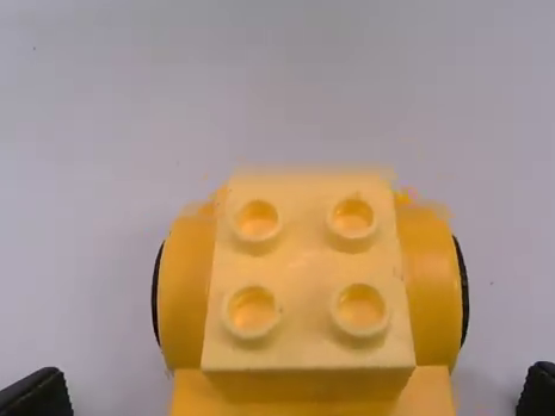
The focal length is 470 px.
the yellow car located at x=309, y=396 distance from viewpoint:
76 millimeters
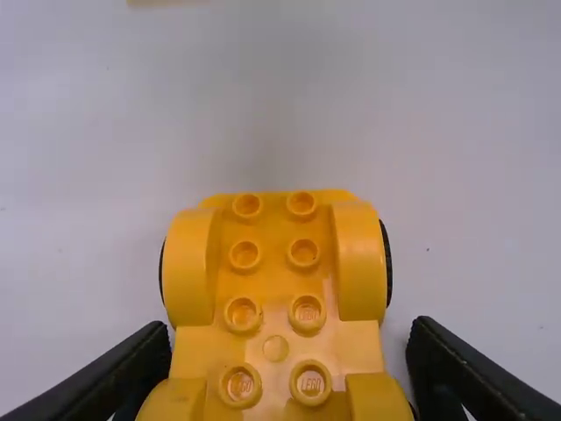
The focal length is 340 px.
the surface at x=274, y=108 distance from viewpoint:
158 millimeters
